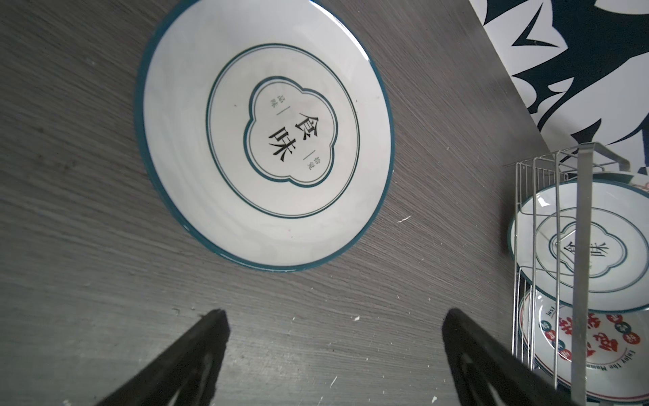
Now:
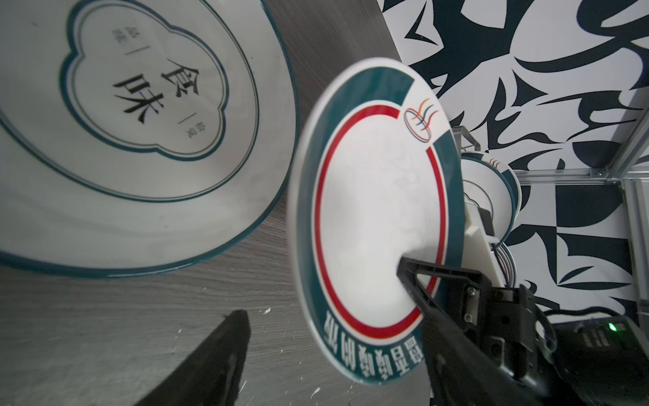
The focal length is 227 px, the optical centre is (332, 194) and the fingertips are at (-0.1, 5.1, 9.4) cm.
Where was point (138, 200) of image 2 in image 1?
[276, 216]
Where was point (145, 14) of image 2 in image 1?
[289, 84]
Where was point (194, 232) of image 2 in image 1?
[309, 243]
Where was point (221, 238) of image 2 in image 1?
[328, 250]
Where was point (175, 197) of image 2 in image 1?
[298, 214]
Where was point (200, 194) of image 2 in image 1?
[314, 213]
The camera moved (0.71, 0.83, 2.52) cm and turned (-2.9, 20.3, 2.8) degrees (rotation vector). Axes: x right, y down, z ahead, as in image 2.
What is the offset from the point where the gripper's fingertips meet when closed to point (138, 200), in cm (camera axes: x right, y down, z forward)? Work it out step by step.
Match in image 1: (276, 216)
Lens distortion: small
Without the rotation = (276, 216) rotated by (2.9, -20.3, -2.8) degrees = (180, 212)
Disparity in x = 180 - 138 = 42 px
Pixels from centre = 180 - 332 = -152 px
Depth = (focal length * move right - pixels from centre * move ahead) / disparity = (227 * 0.71 - (-152) * 2.52) / 42 = (161.17 - (-383.04)) / 42 = 544.21 / 42 = 13.0 cm
Right of the camera = (x - centre x) * depth / focal length = (138 - 332) * 13.0 / 227 = -11.1 cm
Down from the camera = (y - centre y) * depth / focal length = (200 - 194) * 13.0 / 227 = 0.3 cm
Offset = (right, down, depth) - fingertips = (-11.1, 0.3, 13.0) - (-0.1, 5.1, 9.4) = (-11.0, -4.8, 3.6) cm
Between the fingers? no
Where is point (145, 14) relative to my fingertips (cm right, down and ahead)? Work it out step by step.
Match in image 1: (289, 84)
Lens distortion: small
Without the rotation = (289, 84) rotated by (2.9, -20.3, -2.8) degrees = (185, 56)
Disparity in y = 56 - 14 = 42 px
Pixels from centre = 56 - 194 = -138 px
Depth = (focal length * move down - pixels from centre * move ahead) / disparity = (227 * 0.83 - (-138) * 2.52) / 42 = (188.41 - (-347.76)) / 42 = 536.17 / 42 = 12.8 cm
Right of the camera ≈ -10.6 cm
Down from the camera ≈ -9.5 cm
Offset = (right, down, depth) - fingertips = (-10.6, -9.5, 12.8) - (-0.1, 5.1, 9.4) = (-10.5, -14.6, 3.4) cm
Between the fingers? no
